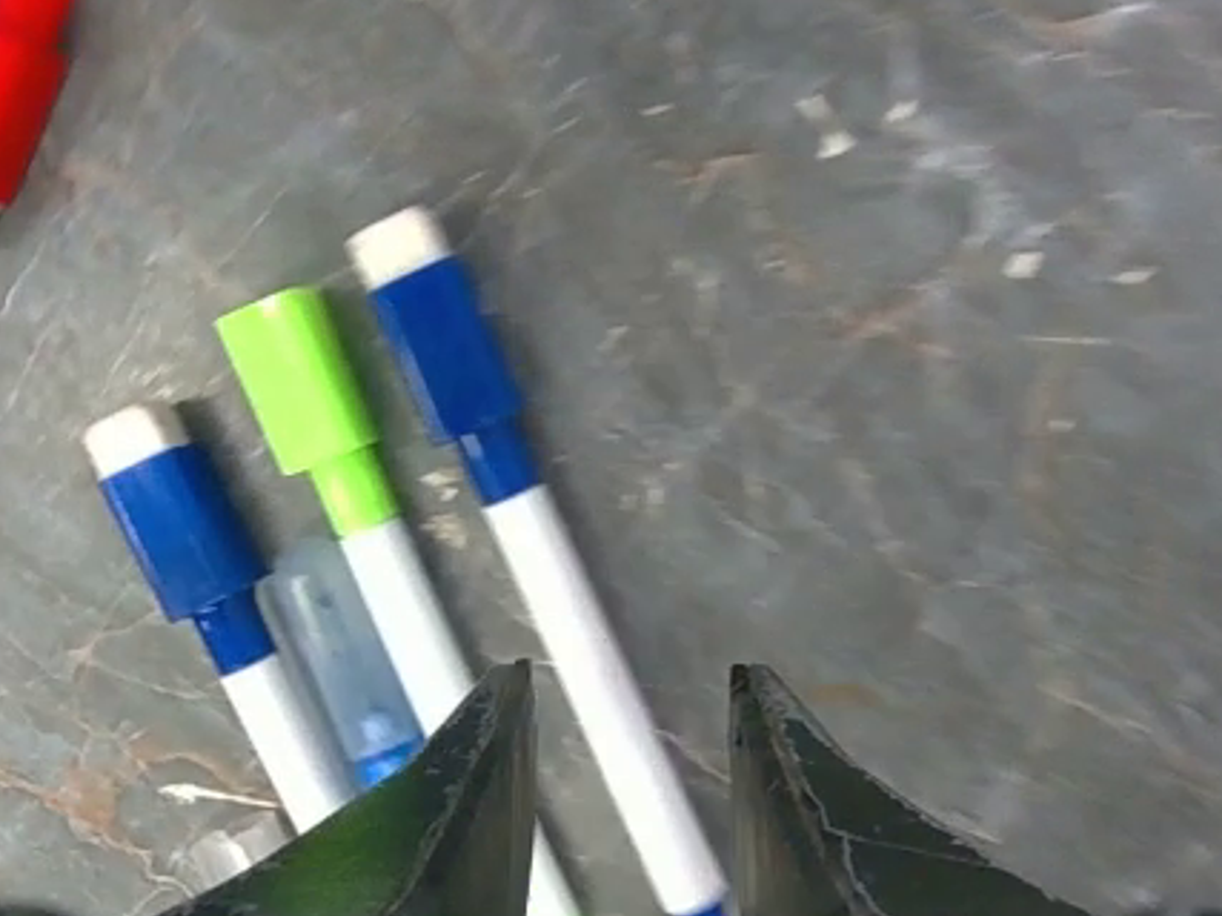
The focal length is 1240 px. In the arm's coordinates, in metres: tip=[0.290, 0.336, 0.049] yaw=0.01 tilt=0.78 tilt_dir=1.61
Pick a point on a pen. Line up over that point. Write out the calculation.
Pen: pixel (422, 287)
Going straight down, the gripper lands at: (643, 636)
Gap right in the image ≈ -0.029 m
Gap up in the image ≈ 0.050 m
Image right, in the arm's axes = (cos(yaw), sin(yaw)) = (cos(0.01), sin(0.01)) = (1.000, 0.010)
Image up, in the arm's axes = (-sin(yaw), cos(yaw)) = (-0.010, 1.000)
Move = gap right × image right + gap up × image up = -0.029 × (1.000, 0.010) + 0.050 × (-0.010, 1.000) = (-0.030, 0.050) m
Goal = tip + move = (0.290, 0.336) + (-0.030, 0.050) = (0.260, 0.386) m
Length of the move = √((-0.030)² + 0.050²) = 0.058 m
Lined up before moving (within 0.02 m)? 0.058 ≥ 0.02, so no
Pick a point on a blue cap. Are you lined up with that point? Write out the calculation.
Blue cap: pixel (158, 482)
Going straight down, the gripper lands at: (643, 636)
Gap right in the image ≈ -0.068 m
Gap up in the image ≈ 0.024 m
Image right, in the arm's axes = (cos(yaw), sin(yaw)) = (cos(0.01), sin(0.01)) = (1.000, 0.010)
Image up, in the arm's axes = (-sin(yaw), cos(yaw)) = (-0.010, 1.000)
Move = gap right × image right + gap up × image up = -0.068 × (1.000, 0.010) + 0.024 × (-0.010, 1.000) = (-0.068, 0.023) m
Goal = tip + move = (0.290, 0.336) + (-0.068, 0.023) = (0.222, 0.359) m
Length of the move = √((-0.068)² + 0.023²) = 0.072 m
Lined up (within 0.02 m)? 0.072 ≥ 0.02, so no
